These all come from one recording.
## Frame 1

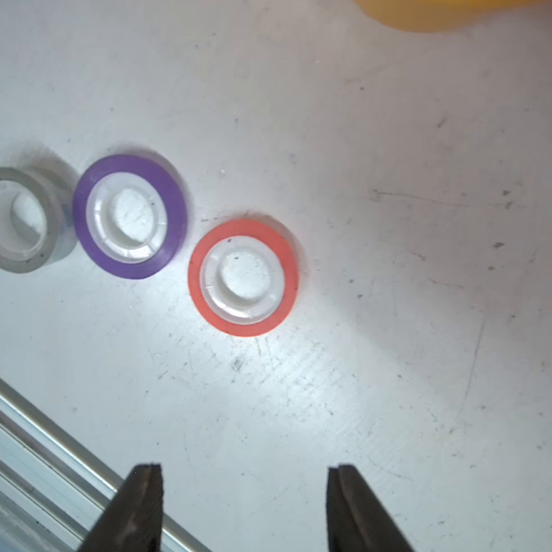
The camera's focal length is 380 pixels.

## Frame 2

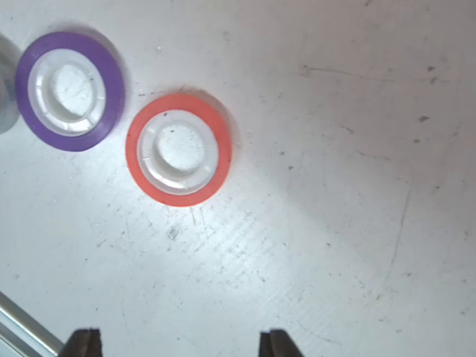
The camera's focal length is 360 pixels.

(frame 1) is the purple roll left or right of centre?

left

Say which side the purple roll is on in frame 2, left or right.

left

